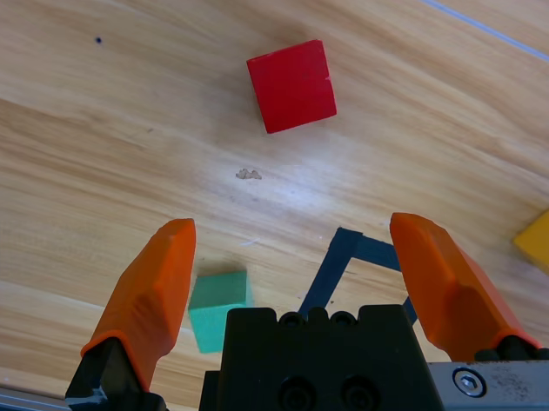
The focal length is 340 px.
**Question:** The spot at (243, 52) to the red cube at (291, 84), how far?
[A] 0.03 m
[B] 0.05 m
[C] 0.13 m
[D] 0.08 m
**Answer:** B

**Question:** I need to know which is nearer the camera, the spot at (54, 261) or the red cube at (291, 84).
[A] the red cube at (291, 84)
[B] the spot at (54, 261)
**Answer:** A

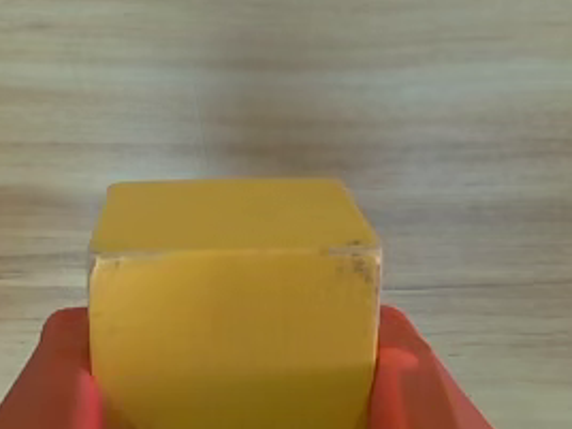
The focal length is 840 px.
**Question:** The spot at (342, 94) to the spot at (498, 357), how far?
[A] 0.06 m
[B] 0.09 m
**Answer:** B

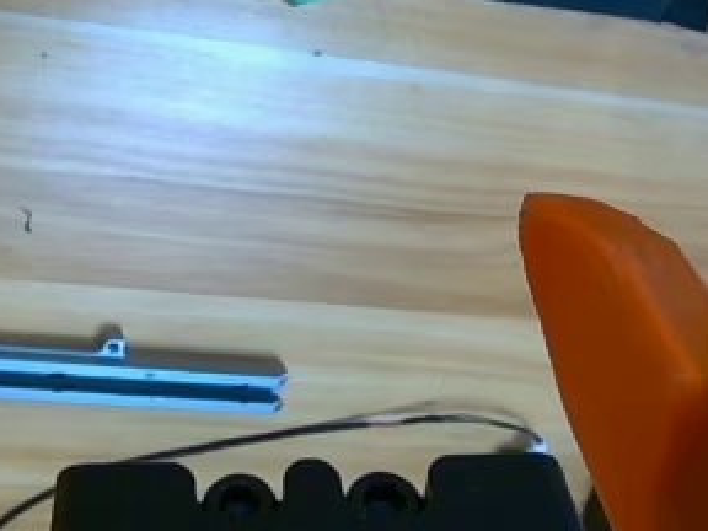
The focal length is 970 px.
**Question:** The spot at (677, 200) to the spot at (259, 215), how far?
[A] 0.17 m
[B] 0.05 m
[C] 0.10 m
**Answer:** A

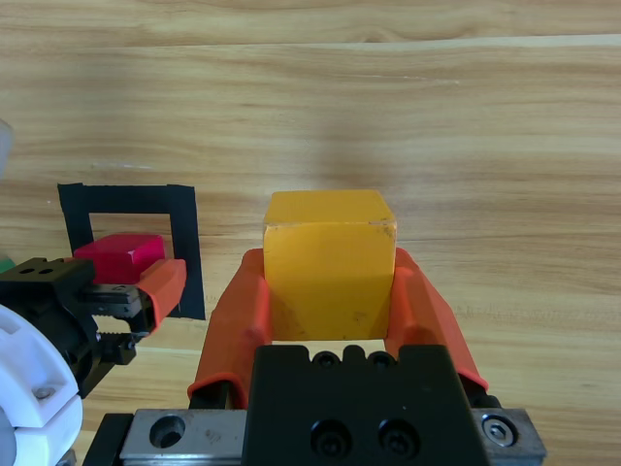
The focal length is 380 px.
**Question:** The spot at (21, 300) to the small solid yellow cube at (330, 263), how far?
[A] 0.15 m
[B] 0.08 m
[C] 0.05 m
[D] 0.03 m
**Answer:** A

